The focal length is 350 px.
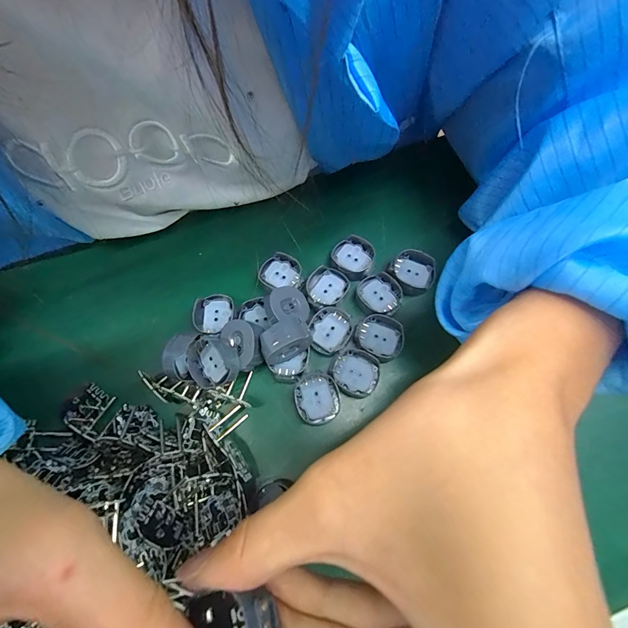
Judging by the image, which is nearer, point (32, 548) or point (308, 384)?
point (32, 548)

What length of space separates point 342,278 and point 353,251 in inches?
0.81

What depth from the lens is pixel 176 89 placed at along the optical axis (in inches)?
5.23

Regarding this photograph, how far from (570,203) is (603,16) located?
72 mm

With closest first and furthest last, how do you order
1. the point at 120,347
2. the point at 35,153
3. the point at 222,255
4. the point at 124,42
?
the point at 124,42 → the point at 35,153 → the point at 120,347 → the point at 222,255

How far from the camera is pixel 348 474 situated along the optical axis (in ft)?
0.283

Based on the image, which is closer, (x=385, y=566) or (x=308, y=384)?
(x=385, y=566)

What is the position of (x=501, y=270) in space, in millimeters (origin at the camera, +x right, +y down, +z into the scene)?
(63, -15, 116)

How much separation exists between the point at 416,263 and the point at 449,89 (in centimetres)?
9.4

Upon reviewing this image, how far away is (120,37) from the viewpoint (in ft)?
0.386

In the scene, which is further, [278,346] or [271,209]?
[271,209]

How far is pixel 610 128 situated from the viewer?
13.5 cm

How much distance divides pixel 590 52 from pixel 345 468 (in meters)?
0.174

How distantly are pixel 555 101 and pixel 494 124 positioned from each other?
2.8 cm

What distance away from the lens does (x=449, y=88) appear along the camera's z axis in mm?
179

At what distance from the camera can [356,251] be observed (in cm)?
22.6

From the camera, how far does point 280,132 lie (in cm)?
17.7

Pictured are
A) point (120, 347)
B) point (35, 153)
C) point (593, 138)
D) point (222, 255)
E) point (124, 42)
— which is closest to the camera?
point (124, 42)

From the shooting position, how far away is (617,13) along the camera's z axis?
12.0 cm

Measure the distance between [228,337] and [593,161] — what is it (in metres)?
0.188

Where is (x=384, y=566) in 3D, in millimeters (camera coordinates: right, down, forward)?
(15, 54, 74)

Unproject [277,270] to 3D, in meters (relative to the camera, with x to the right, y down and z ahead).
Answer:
(-0.024, -0.028, 0.223)

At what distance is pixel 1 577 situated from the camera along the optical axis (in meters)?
0.073
